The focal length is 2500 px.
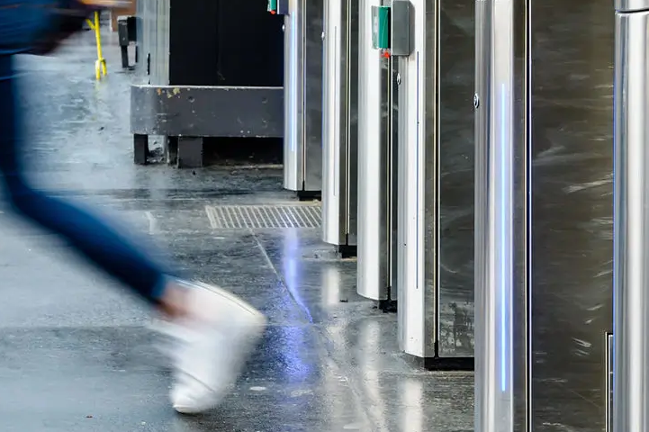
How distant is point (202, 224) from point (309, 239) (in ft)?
2.26

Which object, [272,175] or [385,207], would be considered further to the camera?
[272,175]

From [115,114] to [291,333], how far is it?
10380 mm

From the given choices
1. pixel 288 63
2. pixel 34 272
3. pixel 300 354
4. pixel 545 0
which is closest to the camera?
pixel 545 0

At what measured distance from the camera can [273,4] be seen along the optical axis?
11435mm

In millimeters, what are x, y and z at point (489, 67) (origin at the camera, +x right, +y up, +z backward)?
(326, 295, -4950)

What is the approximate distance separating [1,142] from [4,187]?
99 millimetres

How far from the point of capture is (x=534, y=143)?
16.0ft

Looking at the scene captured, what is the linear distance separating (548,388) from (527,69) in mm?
643

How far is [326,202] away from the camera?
946cm

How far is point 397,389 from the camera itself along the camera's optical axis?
628 centimetres

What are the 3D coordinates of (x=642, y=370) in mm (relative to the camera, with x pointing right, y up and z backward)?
(409, -199, -3208)

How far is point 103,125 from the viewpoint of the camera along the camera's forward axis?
645 inches

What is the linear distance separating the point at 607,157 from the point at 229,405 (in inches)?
56.5

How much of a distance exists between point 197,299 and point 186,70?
26.5 feet

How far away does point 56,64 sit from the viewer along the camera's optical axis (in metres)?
23.5

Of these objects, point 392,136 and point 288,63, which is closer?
point 392,136

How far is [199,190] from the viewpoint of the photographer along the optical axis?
12.2m

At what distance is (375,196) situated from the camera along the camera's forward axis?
778cm

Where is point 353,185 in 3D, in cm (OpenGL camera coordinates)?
(11, 11, -925)

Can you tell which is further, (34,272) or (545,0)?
(34,272)

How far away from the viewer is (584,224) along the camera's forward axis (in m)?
4.90

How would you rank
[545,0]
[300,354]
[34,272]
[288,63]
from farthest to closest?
[288,63] > [34,272] > [300,354] > [545,0]
